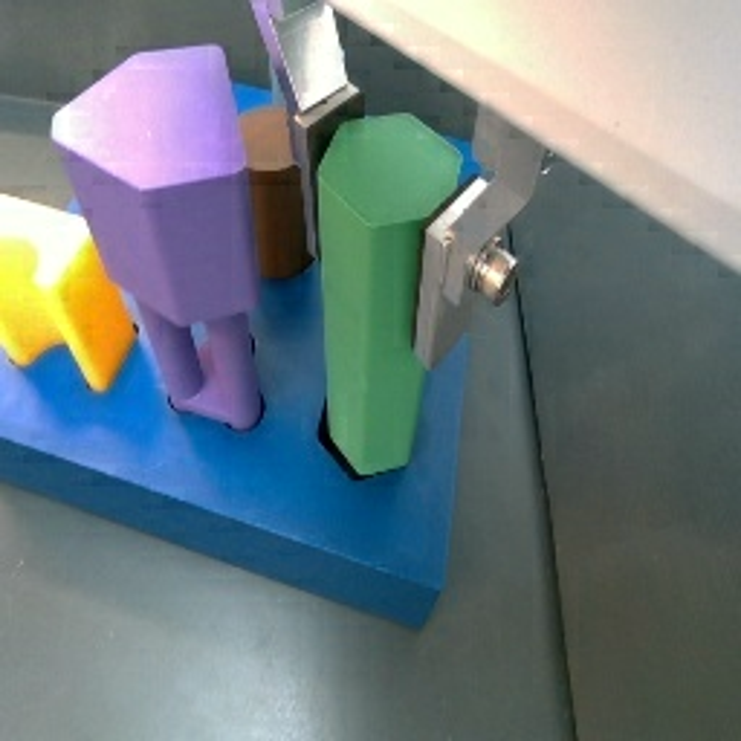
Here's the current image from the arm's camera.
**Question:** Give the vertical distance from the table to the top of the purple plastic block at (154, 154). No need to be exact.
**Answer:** Its top is 15 cm up.

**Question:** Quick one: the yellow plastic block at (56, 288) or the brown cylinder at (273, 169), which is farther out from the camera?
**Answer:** The brown cylinder is further.

